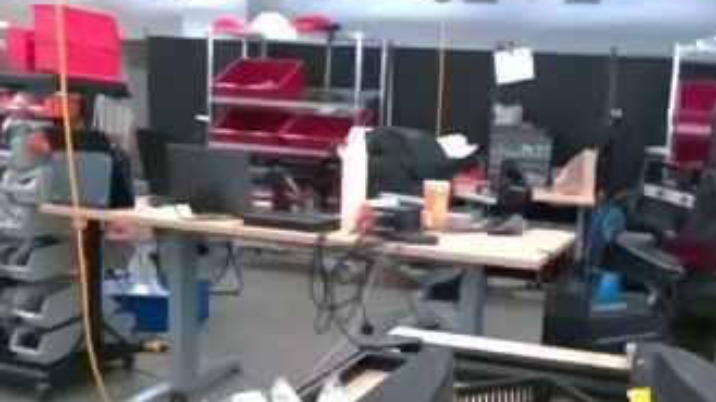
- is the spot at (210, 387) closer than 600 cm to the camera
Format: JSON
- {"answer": true}
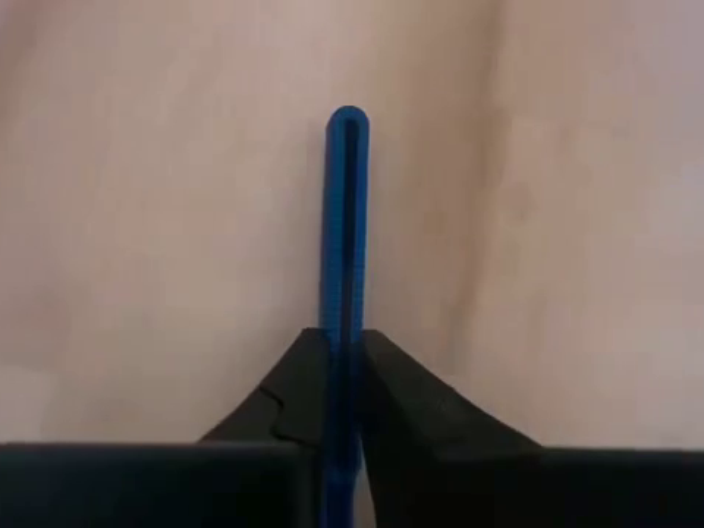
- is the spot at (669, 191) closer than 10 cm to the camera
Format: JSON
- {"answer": false}
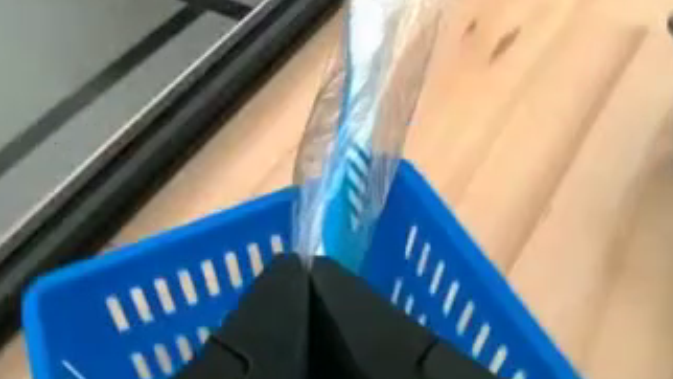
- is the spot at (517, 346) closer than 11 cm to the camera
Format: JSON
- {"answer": false}
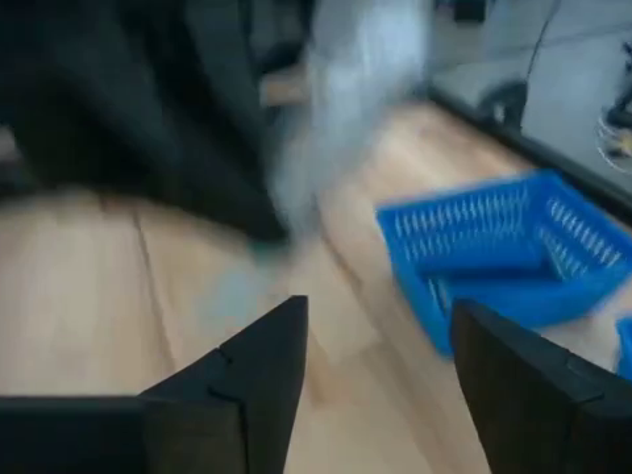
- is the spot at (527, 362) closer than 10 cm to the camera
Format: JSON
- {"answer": true}
